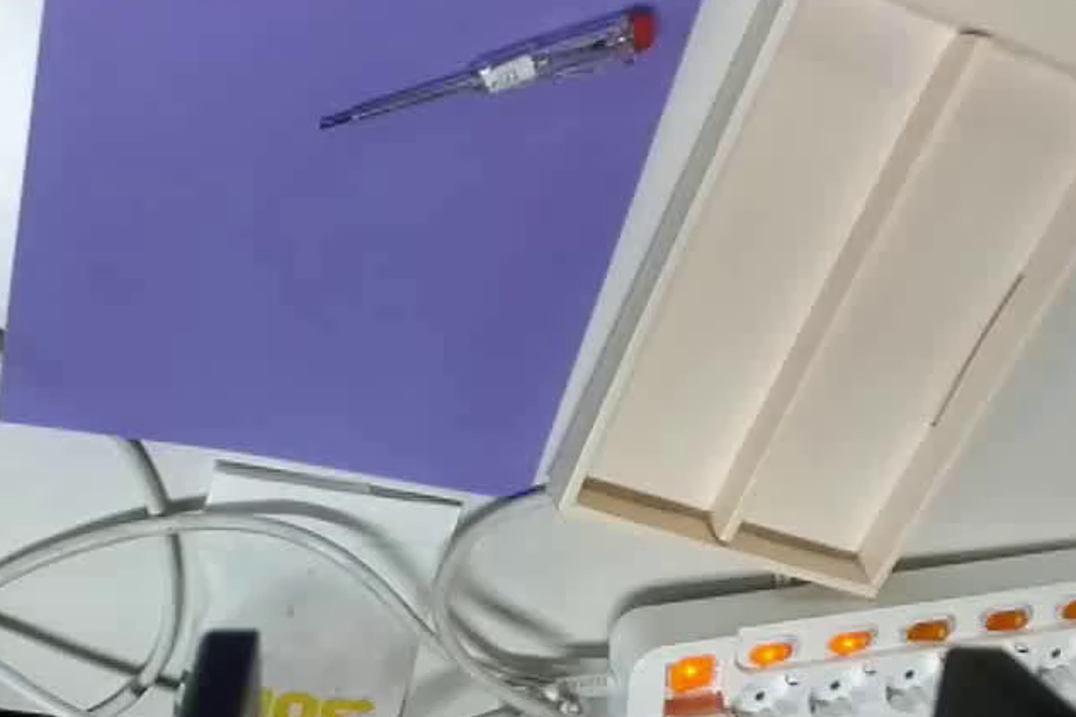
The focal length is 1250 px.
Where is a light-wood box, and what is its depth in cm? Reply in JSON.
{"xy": [962, 72], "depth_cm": 52.6}
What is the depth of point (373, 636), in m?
0.653
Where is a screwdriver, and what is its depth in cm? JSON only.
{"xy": [614, 38], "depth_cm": 50.8}
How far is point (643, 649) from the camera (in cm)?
64.3
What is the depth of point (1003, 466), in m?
0.650
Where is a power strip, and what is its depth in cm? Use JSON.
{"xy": [781, 666], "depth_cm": 65.6}
